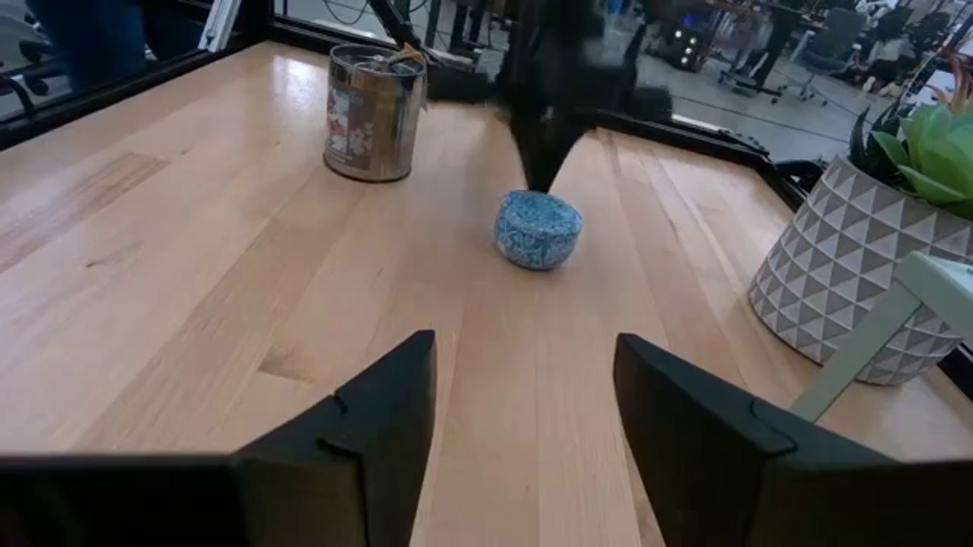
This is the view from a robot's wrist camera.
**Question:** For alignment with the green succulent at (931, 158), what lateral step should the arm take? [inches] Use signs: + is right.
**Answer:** +9.7

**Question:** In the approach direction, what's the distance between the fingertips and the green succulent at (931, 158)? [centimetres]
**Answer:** 19.1

